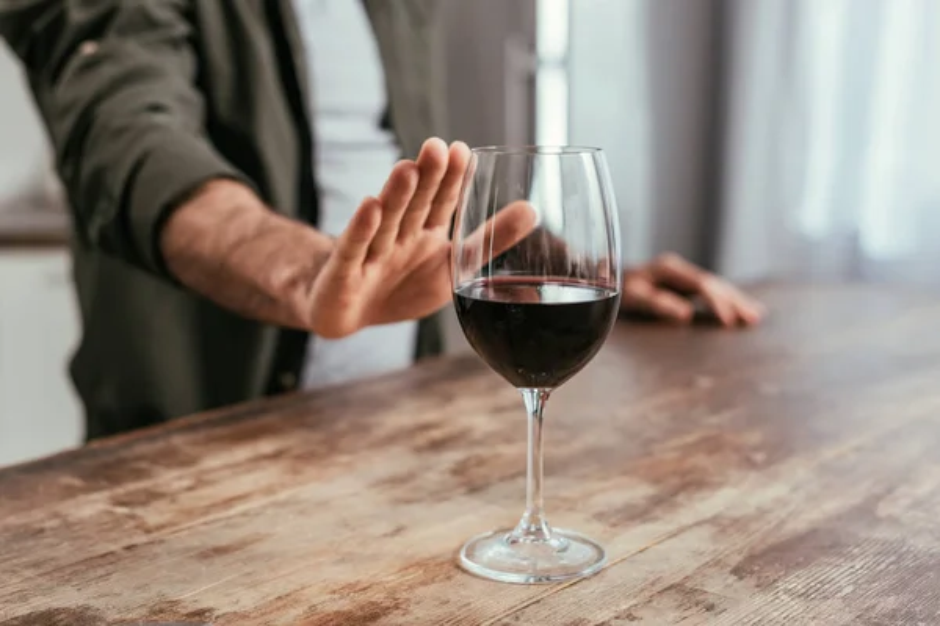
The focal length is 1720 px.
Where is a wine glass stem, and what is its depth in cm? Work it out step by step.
Position in the image: (533, 471)
Edge pixels: (533, 540), (535, 388)
Size in pixels = √((535 - 533)² + (540 - 388)²) = 152 px
True size ≈ 7.7 cm
Depth = focal length · true size / size in pixels = 1720 · 7.7 / 152 = 87.1 cm
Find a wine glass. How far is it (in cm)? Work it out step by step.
Position in the image: (535, 315)
Edge pixels: (531, 581), (538, 146)
Size in pixels = √((538 - 531)² + (581 - 146)²) = 435 px
True size ≈ 21.1 cm
Depth = focal length · true size / size in pixels = 1720 · 21.1 / 435 = 83.4 cm
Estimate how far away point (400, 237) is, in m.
0.974
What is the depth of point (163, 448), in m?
1.042
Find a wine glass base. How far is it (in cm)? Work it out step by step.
Position in the image: (531, 557)
Edge pixels: (461, 557), (605, 557)
Size in pixels = 605 - 461 = 144 px
True size ≈ 7.1 cm
Depth = focal length · true size / size in pixels = 1720 · 7.1 / 144 = 84.8 cm
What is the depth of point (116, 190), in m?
1.205
